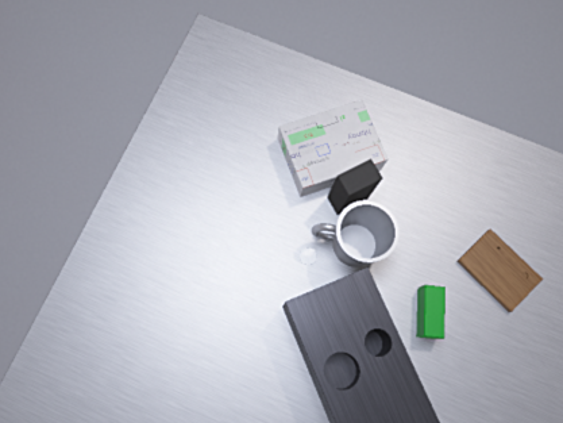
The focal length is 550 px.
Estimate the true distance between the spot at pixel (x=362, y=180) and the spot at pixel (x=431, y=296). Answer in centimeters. 17.9
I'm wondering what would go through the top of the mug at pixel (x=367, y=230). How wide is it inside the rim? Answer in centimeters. 6.9
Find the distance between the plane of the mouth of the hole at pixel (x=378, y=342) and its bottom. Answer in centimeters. 5.2
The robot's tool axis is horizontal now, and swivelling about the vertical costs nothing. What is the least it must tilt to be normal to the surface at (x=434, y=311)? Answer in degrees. 90
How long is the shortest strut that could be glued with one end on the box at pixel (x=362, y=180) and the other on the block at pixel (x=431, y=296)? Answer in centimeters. 13.8
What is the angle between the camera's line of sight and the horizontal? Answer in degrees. 75
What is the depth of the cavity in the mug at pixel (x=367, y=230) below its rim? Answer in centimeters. 8.5
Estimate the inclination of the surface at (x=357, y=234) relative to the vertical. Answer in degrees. 89
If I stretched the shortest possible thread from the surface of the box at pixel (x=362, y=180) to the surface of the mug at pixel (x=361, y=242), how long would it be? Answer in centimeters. 0.9
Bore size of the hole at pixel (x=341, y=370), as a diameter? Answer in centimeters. 4.3
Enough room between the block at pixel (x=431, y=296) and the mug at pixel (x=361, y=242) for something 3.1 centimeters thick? Yes
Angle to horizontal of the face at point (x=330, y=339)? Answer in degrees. 0
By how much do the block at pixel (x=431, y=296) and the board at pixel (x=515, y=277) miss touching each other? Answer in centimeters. 4.9
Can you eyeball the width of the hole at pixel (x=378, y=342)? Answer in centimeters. 3.3
